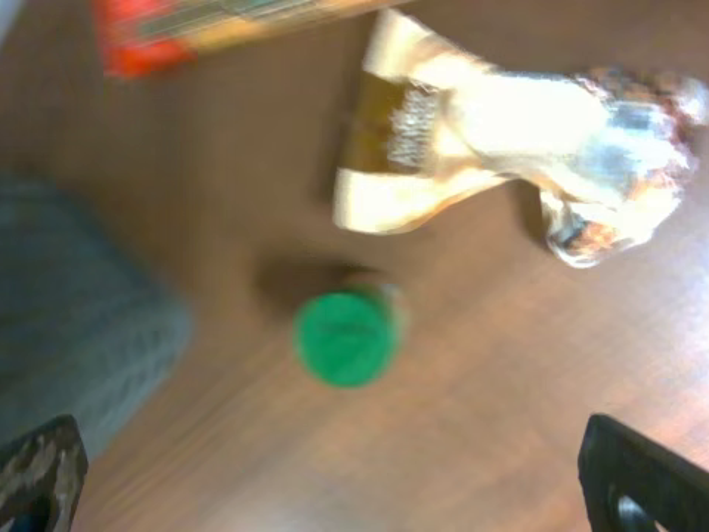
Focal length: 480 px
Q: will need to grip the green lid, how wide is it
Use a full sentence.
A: In reality, the green lid is 6.7 cm wide.
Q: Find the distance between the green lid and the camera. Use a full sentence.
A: The distance between the camera and the green lid comes out to 31.6 cm.
